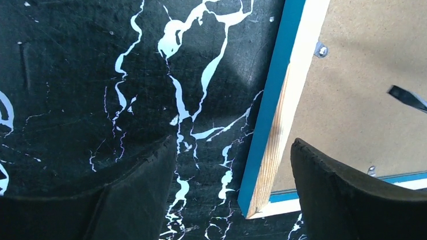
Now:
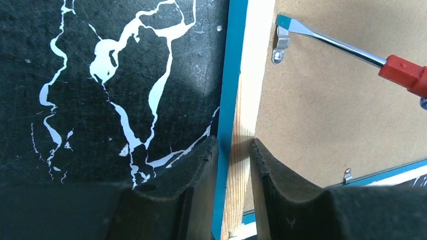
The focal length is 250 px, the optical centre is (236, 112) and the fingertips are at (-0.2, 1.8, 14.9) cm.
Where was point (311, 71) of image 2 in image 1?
[351, 67]
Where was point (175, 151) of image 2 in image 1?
[216, 127]
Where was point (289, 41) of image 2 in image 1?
[336, 37]
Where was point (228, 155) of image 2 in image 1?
[267, 137]
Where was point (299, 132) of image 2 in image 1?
[332, 124]
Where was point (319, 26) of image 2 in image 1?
[366, 26]
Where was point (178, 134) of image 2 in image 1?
[221, 112]
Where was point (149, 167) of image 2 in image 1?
[192, 138]
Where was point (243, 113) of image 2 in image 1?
[285, 100]
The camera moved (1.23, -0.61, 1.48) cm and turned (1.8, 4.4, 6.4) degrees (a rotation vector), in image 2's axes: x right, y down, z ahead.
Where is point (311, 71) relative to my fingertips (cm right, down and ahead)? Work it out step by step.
Same point in image 1: (351, 67)
Lens distortion: small
Corrected for the turn = (351, 67) rotated by (-1.8, -4.4, -6.4) degrees = (323, 65)
Shift in x = 323 − 311 = 12 px
Pixels from centre = 323 − 236 = 87 px
Depth = (focal length × move right − pixels from centre × move ahead) / shift = (250 × 1.23 − 87 × 1.48) / 12 = (307.5 − 128.76) / 12 = 178.74 / 12 = 14.9 cm
Right of the camera = (x − centre x) × depth / focal length = (311 − 236) × 14.9 / 250 = 4.5 cm
Down from the camera = (y − centre y) × depth / focal length = (71 − 112) × 14.9 / 250 = -2.4 cm
From the fingertips = (right, down, depth) − fingertips = (4.5, -2.4, 14.9) − (-0.2, 1.8, 14.9) = (4.7, -4.2, 0.0) cm
Is that point where the fingertips would close? no
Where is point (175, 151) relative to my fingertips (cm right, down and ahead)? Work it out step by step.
Same point in image 1: (216, 127)
Lens distortion: small
Corrected for the turn = (216, 127) rotated by (-1.8, -4.4, -6.4) degrees = (199, 138)
Shift in x = 199 − 175 = 24 px
Pixels from centre = 199 − 236 = -37 px
Depth = (focal length × move right − pixels from centre × move ahead) / shift = (250 × 1.23 − (-37) × 1.48) / 24 = (307.5 − (-54.76)) / 24 = 362.26 / 24 = 15.1 cm
Right of the camera = (x − centre x) × depth / focal length = (175 − 236) × 15.1 / 250 = -3.7 cm
Down from the camera = (y − centre y) × depth / focal length = (151 − 112) × 15.1 / 250 = 2.4 cm
From the fingertips = (right, down, depth) − fingertips = (-3.7, 2.4, 15.1) − (-0.2, 1.8, 14.9) = (-3.5, 0.6, 0.2) cm
Is that point where the fingertips would close? maybe
